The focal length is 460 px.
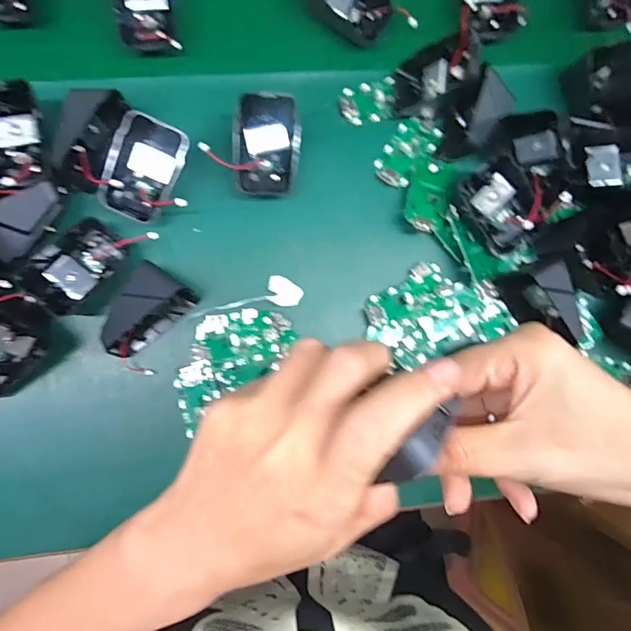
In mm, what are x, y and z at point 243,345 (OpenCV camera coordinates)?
(-53, 22, 338)

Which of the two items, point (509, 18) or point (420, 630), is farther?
point (509, 18)

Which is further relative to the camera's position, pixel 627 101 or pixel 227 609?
pixel 627 101

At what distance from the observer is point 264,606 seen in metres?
0.27

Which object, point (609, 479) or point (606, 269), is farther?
point (606, 269)

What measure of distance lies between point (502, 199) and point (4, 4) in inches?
16.08

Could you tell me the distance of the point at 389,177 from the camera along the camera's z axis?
367 millimetres

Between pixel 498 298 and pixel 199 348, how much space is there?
0.768ft

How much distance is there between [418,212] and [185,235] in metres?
0.18

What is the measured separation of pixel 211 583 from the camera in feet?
0.62

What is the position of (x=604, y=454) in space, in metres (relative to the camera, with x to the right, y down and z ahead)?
(0.108, 0.052, 0.181)

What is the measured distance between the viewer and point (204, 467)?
0.19m

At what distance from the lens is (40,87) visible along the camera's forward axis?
0.31 m

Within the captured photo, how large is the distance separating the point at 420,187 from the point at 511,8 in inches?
6.64

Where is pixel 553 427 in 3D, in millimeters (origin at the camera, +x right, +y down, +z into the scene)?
(92, 43, 186)

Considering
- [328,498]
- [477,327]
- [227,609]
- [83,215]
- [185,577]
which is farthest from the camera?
[477,327]

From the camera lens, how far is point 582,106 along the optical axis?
1.283 ft

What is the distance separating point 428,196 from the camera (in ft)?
1.19

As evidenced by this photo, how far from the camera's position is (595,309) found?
37.6 centimetres

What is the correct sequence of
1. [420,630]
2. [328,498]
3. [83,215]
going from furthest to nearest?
[83,215] → [420,630] → [328,498]

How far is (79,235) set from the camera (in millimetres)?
323

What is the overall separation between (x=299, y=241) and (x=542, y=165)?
7.58 inches

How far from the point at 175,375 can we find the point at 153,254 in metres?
0.09
